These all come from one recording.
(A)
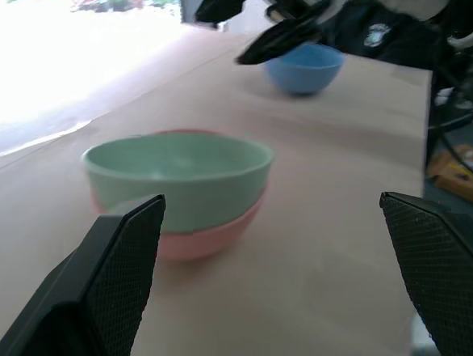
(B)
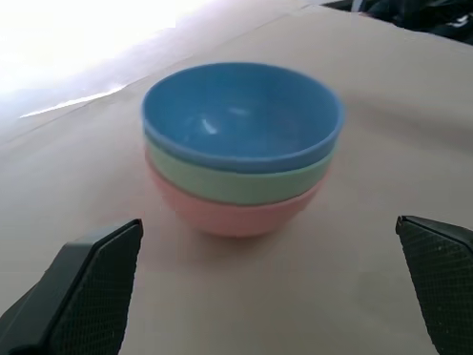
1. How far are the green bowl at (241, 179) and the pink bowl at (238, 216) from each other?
~28 mm
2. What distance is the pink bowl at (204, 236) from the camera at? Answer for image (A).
~202 mm
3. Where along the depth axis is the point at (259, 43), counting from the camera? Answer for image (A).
~288 mm
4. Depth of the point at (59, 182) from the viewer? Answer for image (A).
~296 mm
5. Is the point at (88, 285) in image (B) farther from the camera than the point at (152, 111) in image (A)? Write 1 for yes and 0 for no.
0
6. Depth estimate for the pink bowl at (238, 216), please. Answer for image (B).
~218 mm
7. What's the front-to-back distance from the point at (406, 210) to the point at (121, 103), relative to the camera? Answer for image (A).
~349 mm
